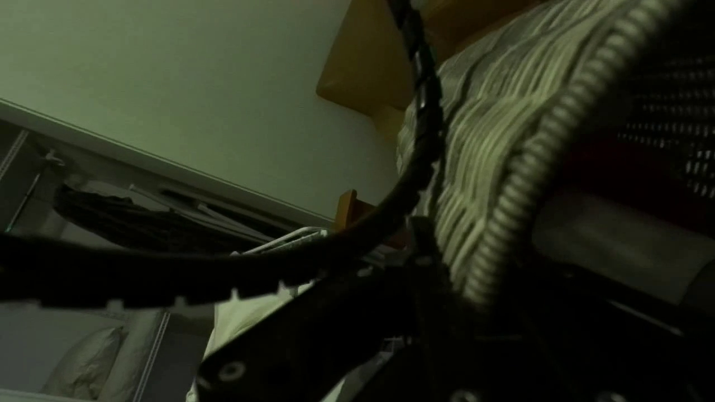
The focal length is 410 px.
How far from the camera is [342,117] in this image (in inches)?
78.04

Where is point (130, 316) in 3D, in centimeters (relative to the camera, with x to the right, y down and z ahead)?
(-95.4, 47.3, 170.8)

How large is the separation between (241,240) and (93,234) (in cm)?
73.8

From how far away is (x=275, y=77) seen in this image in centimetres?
187.7

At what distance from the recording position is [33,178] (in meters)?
1.847

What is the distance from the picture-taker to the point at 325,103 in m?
1.957

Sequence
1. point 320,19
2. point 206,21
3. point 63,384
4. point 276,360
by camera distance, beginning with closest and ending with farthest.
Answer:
point 276,360 < point 63,384 < point 206,21 < point 320,19

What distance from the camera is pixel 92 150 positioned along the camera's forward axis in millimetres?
1697

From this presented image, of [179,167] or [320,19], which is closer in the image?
[179,167]

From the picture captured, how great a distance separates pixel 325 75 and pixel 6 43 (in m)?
1.215

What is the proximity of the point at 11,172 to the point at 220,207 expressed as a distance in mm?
848

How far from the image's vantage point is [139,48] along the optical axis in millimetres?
1670

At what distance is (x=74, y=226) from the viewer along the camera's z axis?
1.968m

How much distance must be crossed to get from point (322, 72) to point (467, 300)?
1.960 meters

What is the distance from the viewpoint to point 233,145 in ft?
5.695

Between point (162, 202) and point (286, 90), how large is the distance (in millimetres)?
789

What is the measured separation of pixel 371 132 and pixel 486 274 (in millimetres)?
1959

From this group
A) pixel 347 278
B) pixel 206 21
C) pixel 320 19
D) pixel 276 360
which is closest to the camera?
pixel 276 360

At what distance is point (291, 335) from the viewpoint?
94mm

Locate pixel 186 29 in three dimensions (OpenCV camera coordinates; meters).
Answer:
(-0.742, -0.741, 1.755)

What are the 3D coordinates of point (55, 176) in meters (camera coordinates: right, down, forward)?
(-1.438, -0.123, 1.937)

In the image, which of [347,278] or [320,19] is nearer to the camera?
[347,278]

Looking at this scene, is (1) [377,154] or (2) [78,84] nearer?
(2) [78,84]
